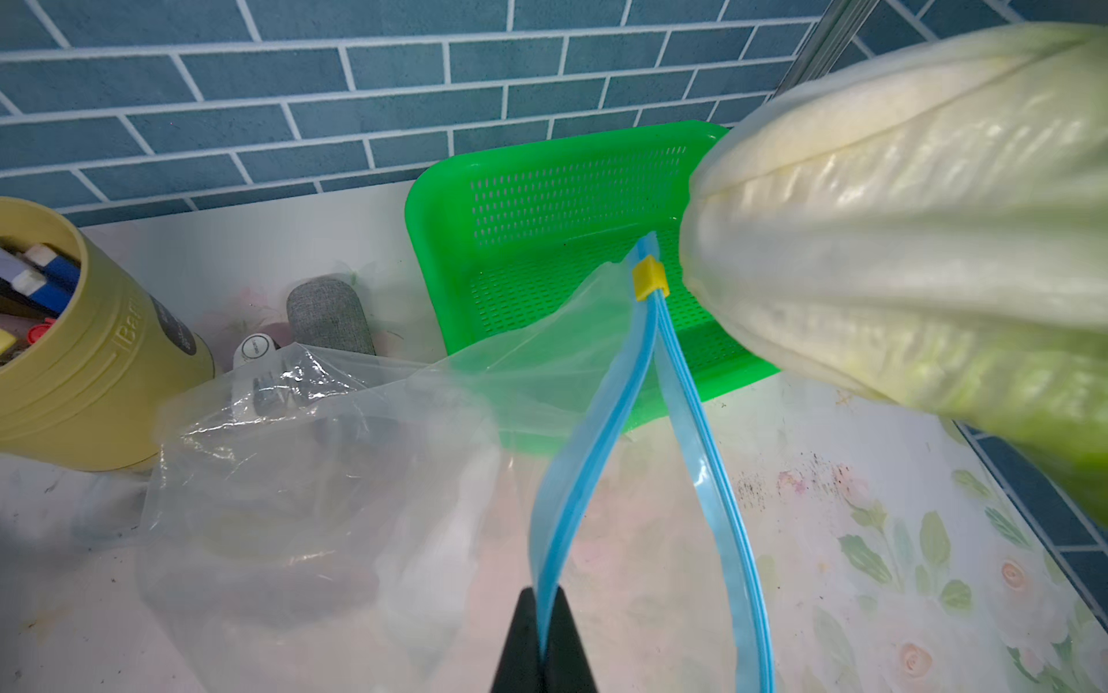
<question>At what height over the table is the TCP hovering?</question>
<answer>I'd estimate 239 mm.</answer>
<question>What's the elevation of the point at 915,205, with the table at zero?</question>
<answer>Its height is 286 mm.</answer>
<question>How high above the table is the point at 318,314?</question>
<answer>Its height is 29 mm.</answer>
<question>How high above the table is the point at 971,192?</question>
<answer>Its height is 293 mm.</answer>
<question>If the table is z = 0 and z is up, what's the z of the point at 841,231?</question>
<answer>It's 276 mm up.</answer>
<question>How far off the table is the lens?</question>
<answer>The camera is at 346 mm.</answer>
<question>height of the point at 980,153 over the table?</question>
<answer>It's 298 mm up.</answer>
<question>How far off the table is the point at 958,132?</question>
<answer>It's 299 mm up.</answer>
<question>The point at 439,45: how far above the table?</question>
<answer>It's 126 mm up.</answer>
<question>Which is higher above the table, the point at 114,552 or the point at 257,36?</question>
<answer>It's the point at 257,36.</answer>
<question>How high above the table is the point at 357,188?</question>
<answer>Its height is 0 mm.</answer>
